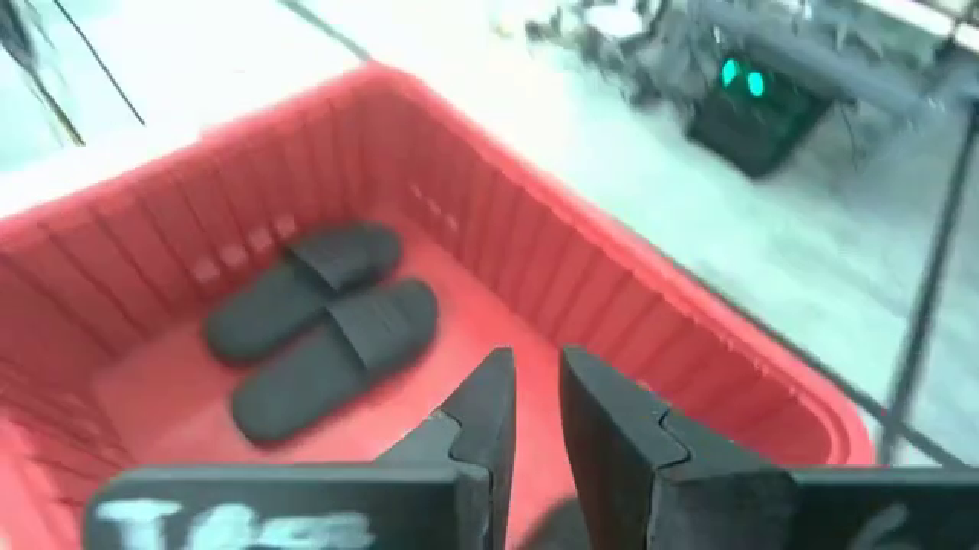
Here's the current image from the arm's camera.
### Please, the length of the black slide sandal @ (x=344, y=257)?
Estimated 9.2 inches.

